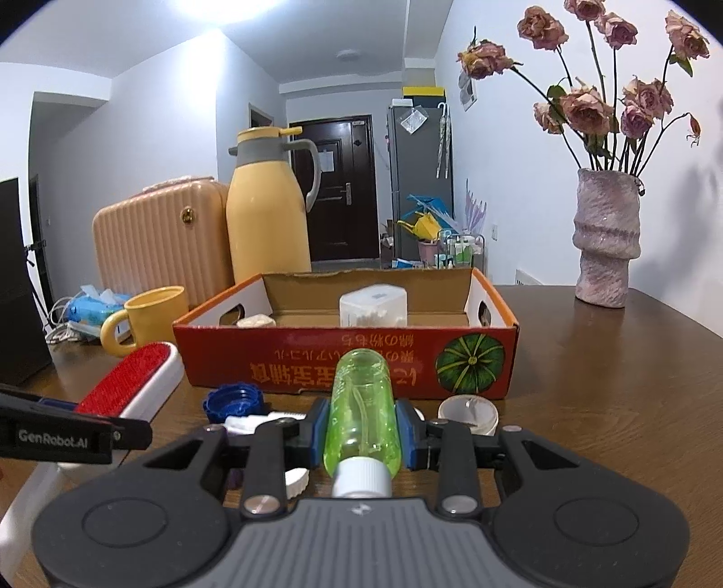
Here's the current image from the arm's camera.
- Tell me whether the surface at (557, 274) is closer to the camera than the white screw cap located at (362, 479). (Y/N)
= N
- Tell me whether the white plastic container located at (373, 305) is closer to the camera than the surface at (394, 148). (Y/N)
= Y
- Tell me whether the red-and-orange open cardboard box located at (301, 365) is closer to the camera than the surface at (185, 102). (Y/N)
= Y
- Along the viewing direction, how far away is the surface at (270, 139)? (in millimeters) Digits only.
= 480
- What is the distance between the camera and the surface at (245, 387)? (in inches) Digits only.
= 11.2
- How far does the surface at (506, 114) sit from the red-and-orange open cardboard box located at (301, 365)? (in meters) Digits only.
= 1.670
